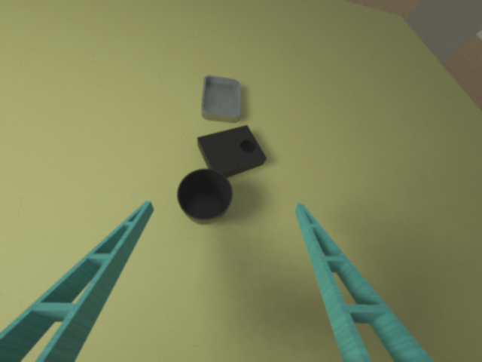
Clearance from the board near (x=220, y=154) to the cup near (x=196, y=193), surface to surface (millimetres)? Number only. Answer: 7
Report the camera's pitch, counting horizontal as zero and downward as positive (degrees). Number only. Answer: 63
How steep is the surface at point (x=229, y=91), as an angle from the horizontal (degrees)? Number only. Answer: 0
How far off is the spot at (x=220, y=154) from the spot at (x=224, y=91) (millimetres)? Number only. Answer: 125
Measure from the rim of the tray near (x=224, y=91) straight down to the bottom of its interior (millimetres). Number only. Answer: 9
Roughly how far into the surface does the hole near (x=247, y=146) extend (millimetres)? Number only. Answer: 11
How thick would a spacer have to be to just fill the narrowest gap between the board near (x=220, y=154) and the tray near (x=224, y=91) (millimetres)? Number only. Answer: 20
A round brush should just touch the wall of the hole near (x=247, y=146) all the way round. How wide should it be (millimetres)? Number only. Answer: 20
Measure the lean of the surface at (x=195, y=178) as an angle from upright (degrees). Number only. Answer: 3
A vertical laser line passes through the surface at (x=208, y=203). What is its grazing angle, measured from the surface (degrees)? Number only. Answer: 90
